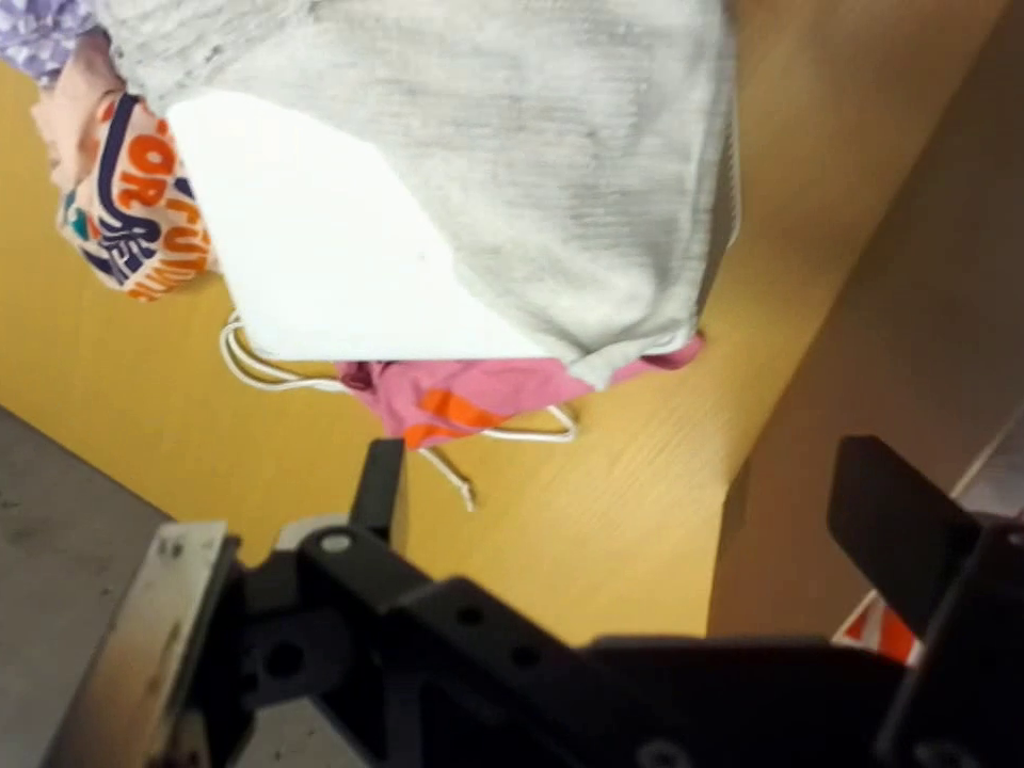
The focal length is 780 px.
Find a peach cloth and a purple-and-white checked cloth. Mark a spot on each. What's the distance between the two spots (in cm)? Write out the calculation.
Peach cloth: at (144, 196), depth ≈ 55.7 cm
Purple-and-white checked cloth: at (26, 33), depth ≈ 52.2 cm
Offset in the image plane ≈ 11.9 cm
Depth offset = 55.7 − 52.2 = 3.5 cm
Distance = √(offset in the image plane² + depth offset²) = √(11.9² + 3.5²) = 12.4 cm
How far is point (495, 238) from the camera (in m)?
0.358
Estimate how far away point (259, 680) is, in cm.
11.4
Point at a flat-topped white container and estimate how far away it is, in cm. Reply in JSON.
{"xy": [315, 234], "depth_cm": 41.8}
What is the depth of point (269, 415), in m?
0.739
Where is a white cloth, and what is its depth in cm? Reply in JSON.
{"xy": [571, 160], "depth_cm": 33.5}
